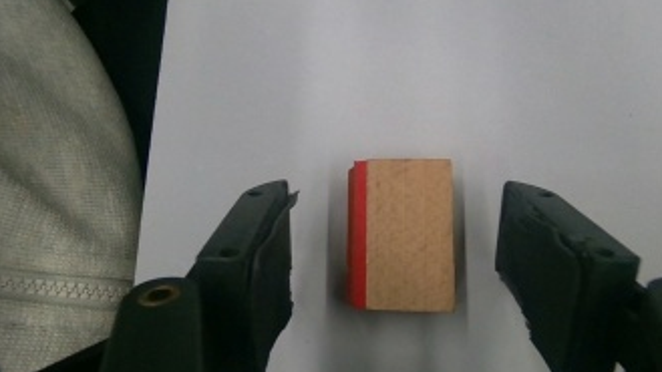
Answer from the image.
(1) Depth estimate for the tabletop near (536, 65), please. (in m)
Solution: approx. 0.121 m
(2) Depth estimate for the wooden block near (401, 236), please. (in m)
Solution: approx. 0.102 m
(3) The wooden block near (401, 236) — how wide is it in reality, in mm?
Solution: approx. 25 mm
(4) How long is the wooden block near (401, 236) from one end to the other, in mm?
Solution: approx. 35 mm
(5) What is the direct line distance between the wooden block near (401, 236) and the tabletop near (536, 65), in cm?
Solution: approx. 6.3 cm
